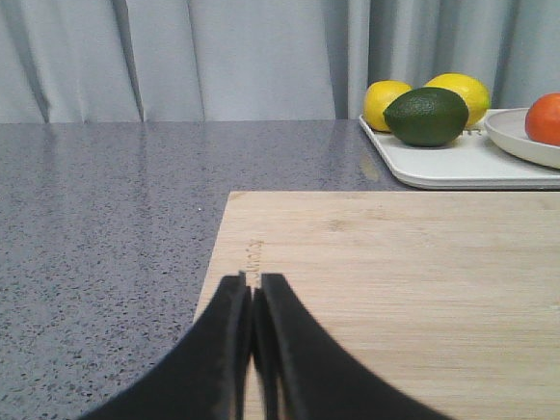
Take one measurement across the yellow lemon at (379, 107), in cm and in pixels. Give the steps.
Actual span ≈ 6.3 cm
Opposite edges: (370, 126), (393, 80)
Span in pixels = √((393 − 370)² + (126 − 80)²) = 51 px
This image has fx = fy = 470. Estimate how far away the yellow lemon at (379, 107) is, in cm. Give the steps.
Depth = focal length × actual span ÷ span in pixels = 470 × 6.3 ÷ 51 = 58.1 cm
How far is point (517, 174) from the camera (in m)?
0.446
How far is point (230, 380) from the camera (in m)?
0.072
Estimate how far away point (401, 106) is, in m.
0.515
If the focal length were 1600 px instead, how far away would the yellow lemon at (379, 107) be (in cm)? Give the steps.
Depth = focal length × actual span ÷ span in pixels = 1600 × 6.3 ÷ 51 = 197.6 cm
